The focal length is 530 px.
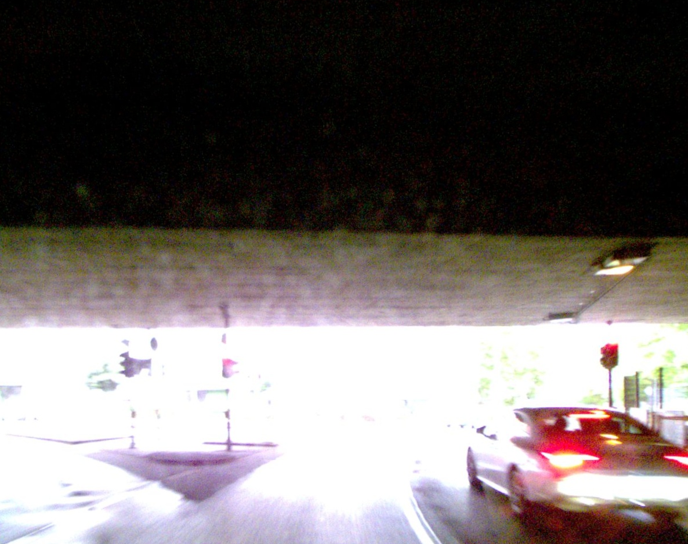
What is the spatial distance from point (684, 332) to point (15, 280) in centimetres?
5353

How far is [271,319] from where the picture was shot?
1801 cm

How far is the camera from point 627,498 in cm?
567

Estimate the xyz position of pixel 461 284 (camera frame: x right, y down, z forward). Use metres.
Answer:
(2.82, 0.41, 14.47)

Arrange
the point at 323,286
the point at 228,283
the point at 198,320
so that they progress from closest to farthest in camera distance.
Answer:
the point at 228,283
the point at 323,286
the point at 198,320

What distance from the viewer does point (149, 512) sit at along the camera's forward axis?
7.00m

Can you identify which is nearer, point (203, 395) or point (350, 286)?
point (350, 286)

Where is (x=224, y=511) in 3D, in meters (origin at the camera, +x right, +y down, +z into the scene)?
(-1.76, 3.48, 7.14)

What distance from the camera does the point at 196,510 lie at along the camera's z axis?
23.5 ft

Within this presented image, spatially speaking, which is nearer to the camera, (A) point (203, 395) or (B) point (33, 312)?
(B) point (33, 312)

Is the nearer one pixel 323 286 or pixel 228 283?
pixel 228 283

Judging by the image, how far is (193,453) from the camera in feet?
46.9

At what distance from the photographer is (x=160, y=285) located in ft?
40.0

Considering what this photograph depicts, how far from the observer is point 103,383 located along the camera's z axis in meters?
35.9

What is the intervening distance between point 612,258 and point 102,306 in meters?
12.2

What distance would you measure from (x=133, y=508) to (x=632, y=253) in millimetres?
10990

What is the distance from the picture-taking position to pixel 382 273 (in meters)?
12.8

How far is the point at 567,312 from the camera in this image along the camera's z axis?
20406 mm

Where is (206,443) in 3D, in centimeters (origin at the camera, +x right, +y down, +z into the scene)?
(-463, 559, 1649)

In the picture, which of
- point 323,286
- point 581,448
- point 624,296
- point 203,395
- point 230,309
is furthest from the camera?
point 203,395

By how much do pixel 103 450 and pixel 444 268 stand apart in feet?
35.6

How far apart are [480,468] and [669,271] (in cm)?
875

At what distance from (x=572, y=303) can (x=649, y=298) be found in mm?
2148
